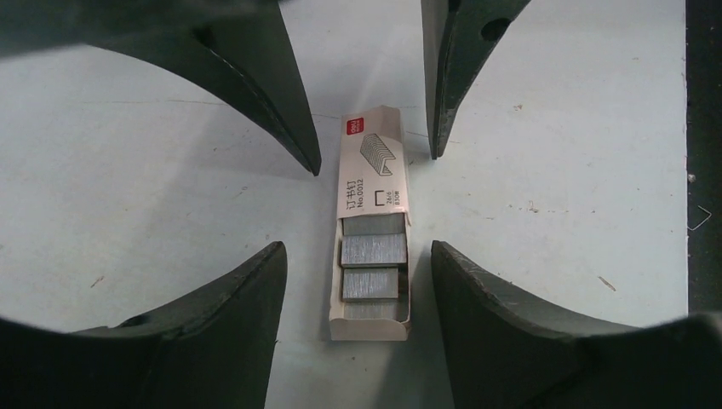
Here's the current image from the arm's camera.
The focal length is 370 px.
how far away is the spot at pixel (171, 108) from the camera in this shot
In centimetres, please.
23.5
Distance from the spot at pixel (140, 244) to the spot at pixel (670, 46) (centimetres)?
28.9
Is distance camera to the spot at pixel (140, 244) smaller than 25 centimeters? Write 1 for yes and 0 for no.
1
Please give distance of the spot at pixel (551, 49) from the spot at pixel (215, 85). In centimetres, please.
17.9
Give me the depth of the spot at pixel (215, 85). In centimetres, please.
11.0
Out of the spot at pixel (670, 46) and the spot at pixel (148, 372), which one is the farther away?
spot at pixel (670, 46)
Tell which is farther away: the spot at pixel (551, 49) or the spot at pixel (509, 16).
spot at pixel (551, 49)
